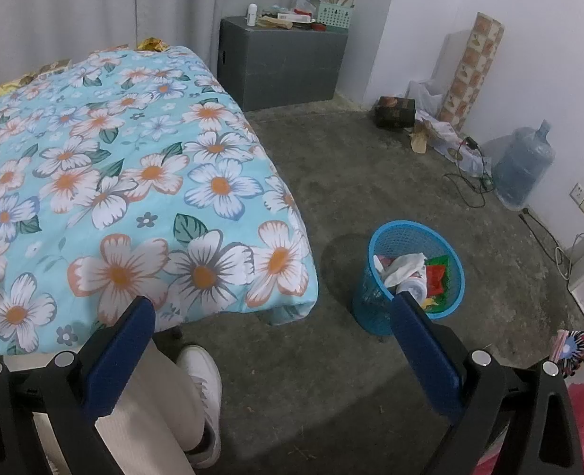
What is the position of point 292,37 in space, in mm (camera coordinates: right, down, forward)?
(15, -864, 1054)

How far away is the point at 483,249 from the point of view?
0.99 meters

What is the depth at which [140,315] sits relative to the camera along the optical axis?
92 mm

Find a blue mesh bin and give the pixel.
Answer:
[382, 298]

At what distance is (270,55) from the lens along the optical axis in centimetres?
108.2

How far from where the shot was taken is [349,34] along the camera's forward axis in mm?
1276

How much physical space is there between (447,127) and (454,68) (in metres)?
0.48

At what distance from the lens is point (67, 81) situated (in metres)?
0.33

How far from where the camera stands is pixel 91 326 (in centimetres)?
16.0

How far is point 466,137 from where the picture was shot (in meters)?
1.36

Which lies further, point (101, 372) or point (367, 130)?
point (367, 130)

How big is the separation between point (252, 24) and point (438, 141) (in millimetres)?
1076

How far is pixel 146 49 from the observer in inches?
17.42

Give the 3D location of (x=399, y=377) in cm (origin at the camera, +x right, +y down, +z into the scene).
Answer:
(27.9, 36.0, 65.3)

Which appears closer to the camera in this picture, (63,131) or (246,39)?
(63,131)

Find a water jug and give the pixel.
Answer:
(522,168)

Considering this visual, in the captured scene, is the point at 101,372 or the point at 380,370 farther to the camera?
the point at 380,370

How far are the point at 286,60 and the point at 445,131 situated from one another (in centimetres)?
89.4

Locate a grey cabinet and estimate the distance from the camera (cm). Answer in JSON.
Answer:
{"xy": [283, 61], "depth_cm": 113.8}

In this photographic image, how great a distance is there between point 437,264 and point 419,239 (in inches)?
3.22
